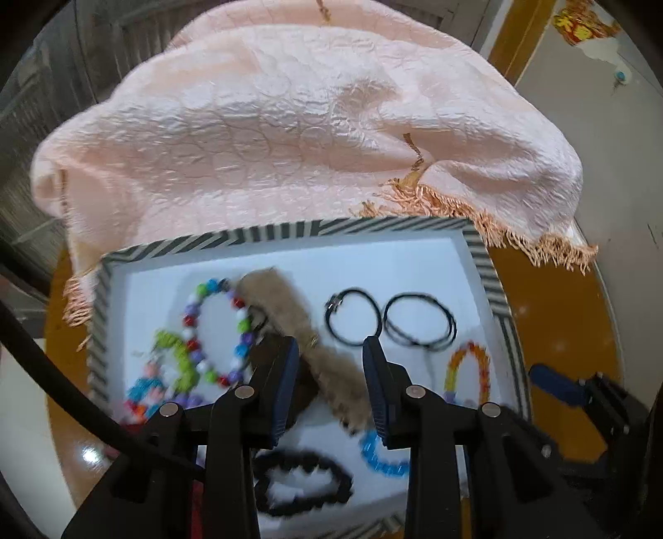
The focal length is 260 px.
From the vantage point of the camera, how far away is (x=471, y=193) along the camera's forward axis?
266 millimetres

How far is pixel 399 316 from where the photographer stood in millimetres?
200

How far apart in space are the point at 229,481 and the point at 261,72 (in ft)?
0.79

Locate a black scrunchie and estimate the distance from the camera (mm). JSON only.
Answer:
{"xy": [303, 481], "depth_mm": 138}

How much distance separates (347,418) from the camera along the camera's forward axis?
148 millimetres

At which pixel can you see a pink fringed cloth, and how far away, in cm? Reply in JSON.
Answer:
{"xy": [290, 125], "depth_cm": 16.8}

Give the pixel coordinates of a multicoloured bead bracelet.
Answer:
[216, 332]

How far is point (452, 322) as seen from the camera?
20.6cm

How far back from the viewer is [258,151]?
192mm

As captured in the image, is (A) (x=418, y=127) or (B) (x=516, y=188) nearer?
(A) (x=418, y=127)

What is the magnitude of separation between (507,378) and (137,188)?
1.291 ft

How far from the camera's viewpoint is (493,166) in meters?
0.22

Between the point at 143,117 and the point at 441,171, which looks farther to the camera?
the point at 441,171

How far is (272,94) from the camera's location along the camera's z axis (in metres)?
0.15

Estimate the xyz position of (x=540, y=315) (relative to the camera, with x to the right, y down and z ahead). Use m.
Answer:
(0.254, 0.045, 0.231)

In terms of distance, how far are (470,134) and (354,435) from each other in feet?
0.95

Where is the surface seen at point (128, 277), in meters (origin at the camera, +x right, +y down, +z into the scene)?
(-0.179, -0.001, 0.172)

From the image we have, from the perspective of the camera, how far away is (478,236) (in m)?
0.21

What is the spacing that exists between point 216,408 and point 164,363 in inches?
5.07

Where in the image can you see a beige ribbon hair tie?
[332, 373]
